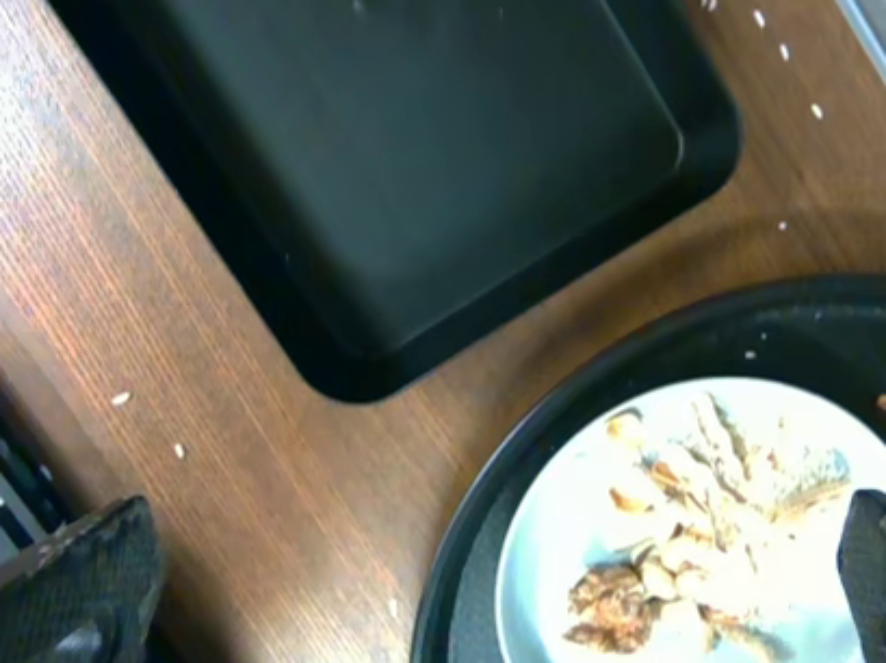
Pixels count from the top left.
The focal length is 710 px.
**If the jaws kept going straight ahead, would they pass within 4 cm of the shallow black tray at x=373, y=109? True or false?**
false

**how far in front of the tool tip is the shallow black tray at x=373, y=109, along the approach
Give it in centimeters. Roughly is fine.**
roughly 22 cm

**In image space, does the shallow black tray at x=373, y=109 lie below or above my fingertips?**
above

